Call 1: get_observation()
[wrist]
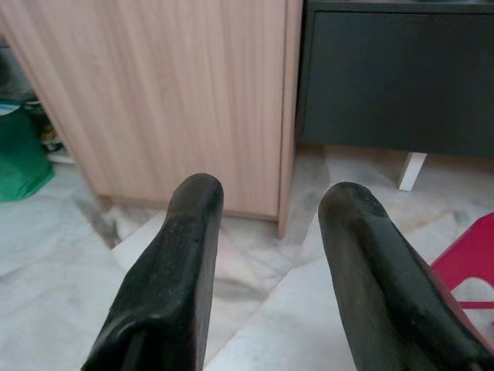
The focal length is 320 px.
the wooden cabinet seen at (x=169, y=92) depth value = 0.653 m
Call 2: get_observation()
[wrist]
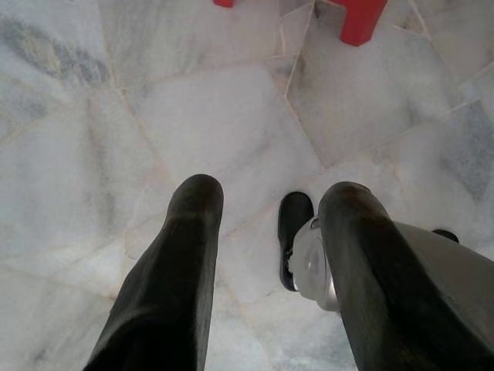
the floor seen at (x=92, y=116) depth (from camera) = 0.670 m
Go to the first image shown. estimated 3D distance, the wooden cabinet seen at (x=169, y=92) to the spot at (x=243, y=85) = 0.160 m
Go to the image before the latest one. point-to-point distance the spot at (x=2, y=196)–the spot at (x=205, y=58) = 0.907 m
